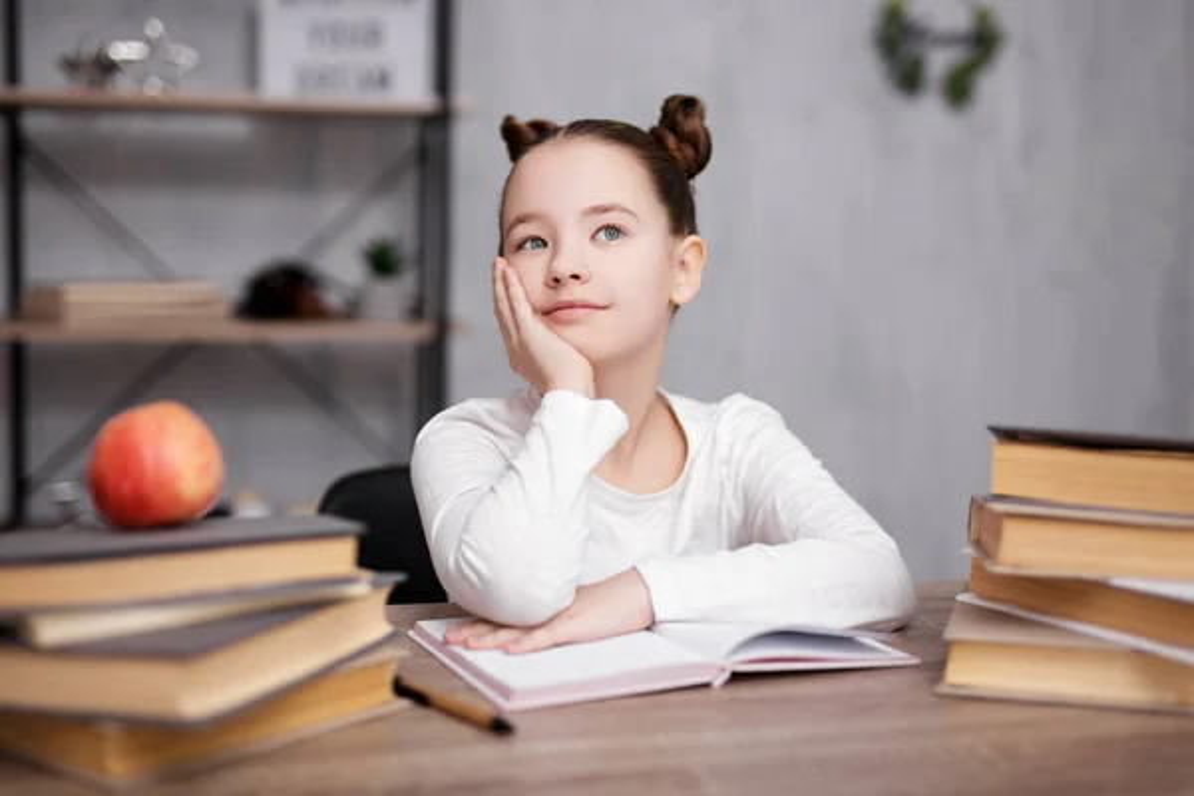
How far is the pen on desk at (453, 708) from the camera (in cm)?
85.8
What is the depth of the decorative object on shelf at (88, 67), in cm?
288.7
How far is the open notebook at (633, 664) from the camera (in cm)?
97.6
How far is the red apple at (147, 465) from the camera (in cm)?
80.7
